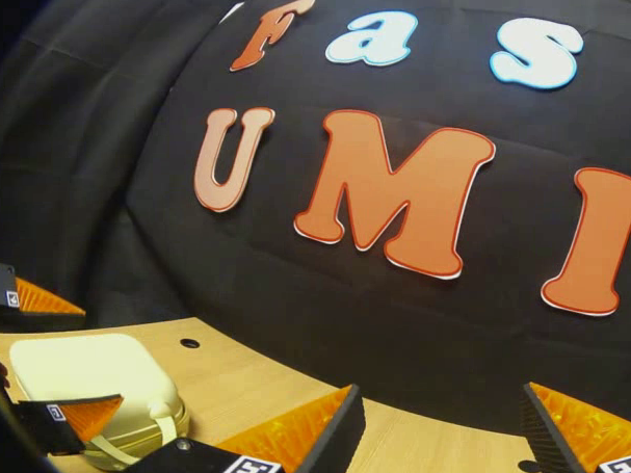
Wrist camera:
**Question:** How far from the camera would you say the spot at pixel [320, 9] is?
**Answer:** 32.6 inches or so.

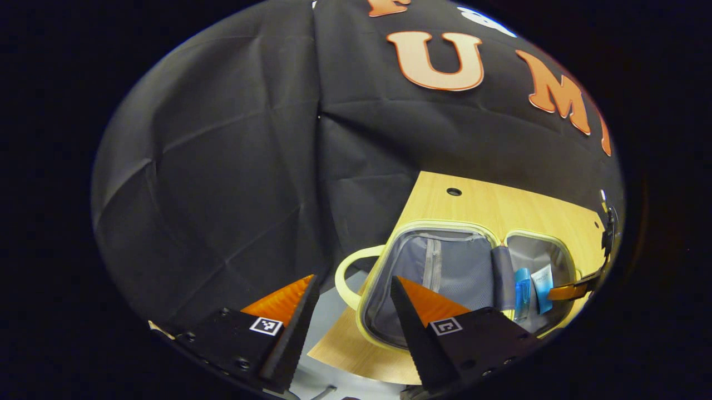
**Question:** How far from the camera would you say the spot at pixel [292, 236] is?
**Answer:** 27.8 inches or so.

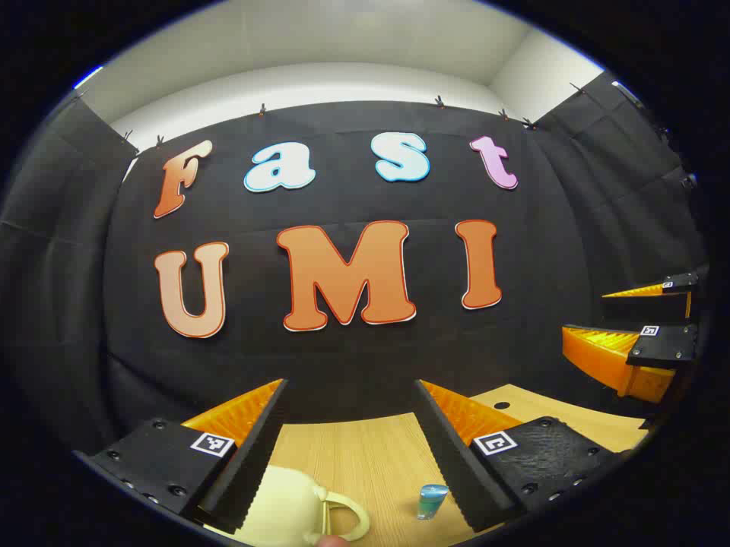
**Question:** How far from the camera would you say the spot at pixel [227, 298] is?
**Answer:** 26.3 inches or so.

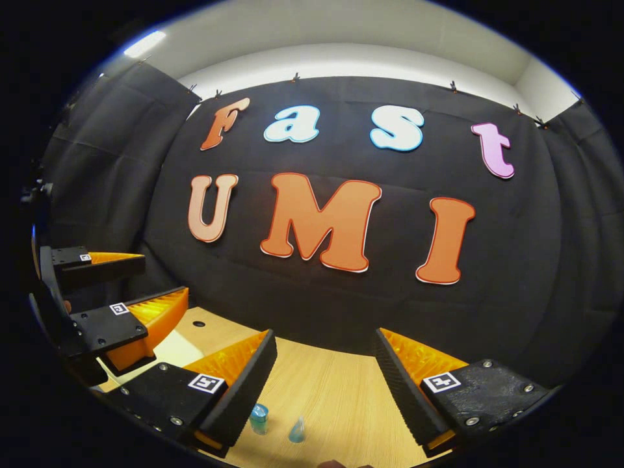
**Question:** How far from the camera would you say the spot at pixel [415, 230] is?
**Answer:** 23.3 inches or so.

